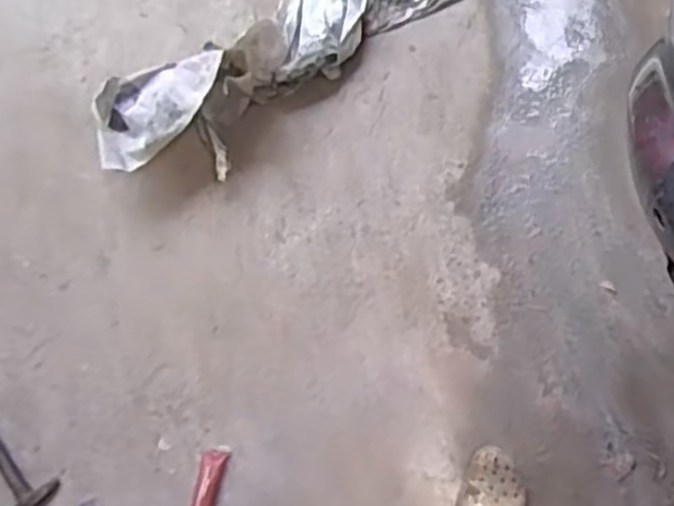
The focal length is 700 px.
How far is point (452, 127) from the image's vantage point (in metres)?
1.601

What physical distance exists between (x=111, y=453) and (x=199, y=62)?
2.685 feet

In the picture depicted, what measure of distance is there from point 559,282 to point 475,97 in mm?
501

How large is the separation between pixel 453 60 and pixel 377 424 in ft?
2.828

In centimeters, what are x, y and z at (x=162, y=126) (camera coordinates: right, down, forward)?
(-36.1, -28.0, 159.6)

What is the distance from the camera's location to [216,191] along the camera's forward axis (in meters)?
1.643

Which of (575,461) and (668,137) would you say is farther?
(575,461)

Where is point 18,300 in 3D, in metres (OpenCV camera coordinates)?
(-0.632, 0.087, 1.630)

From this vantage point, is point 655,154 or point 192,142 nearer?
point 655,154

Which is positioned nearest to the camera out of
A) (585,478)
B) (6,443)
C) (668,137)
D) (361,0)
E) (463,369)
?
(668,137)

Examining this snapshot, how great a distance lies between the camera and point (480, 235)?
58.55 inches

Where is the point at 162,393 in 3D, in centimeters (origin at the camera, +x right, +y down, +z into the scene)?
(-32.2, 26.6, 149.9)

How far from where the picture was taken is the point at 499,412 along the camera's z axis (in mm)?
1331

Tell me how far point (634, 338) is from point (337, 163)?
758mm

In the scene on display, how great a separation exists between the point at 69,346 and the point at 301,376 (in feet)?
1.572

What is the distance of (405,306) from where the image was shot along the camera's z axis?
1.463m

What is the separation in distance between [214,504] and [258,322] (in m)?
0.345

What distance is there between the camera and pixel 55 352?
158.1 centimetres

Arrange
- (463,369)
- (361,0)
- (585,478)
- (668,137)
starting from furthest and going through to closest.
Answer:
(361,0) → (463,369) → (585,478) → (668,137)

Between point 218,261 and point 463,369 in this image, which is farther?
point 218,261

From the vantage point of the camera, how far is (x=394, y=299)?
1479mm

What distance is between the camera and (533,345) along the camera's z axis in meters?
1.361

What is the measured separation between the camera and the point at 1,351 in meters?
1.598
